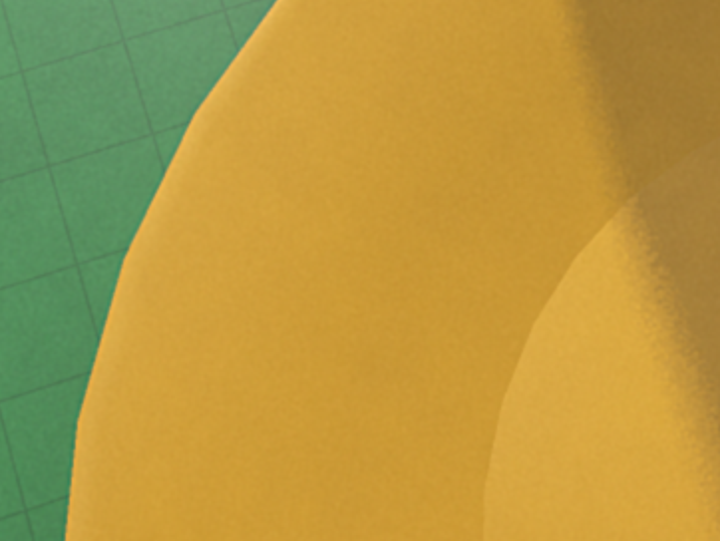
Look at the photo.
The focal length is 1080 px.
Question: How far does the plate at column 609, row 349 lie from the point of view of this shot?
Answer: 154 mm

Question: Given 300 mm, is pixel column 541, row 520 nearer the camera than that? Write 1 for yes and 0 for no.
Answer: 1

Question: Between pixel column 615, row 267 and the plate at column 609, row 349, what's the distance?
Answer: 12 mm

Question: Camera distance of pixel column 201, row 470?
Answer: 137 mm

